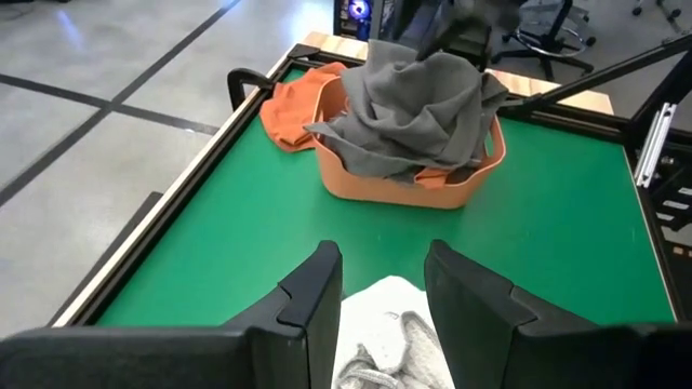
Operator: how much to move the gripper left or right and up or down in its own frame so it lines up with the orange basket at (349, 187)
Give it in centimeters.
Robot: Left 1.1 cm / down 11.7 cm.
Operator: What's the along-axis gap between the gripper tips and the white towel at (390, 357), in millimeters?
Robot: Approximately 135 mm.
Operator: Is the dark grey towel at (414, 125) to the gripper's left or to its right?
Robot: Right.
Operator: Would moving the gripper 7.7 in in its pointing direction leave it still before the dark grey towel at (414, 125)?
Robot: Yes.
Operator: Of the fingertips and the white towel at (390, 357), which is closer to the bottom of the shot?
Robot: The white towel at (390, 357).
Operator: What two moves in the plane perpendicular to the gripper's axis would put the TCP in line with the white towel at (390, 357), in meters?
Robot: Right 0.024 m / down 0.171 m.
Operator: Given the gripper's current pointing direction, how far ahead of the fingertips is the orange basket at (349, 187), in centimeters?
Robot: Approximately 42.9 cm.
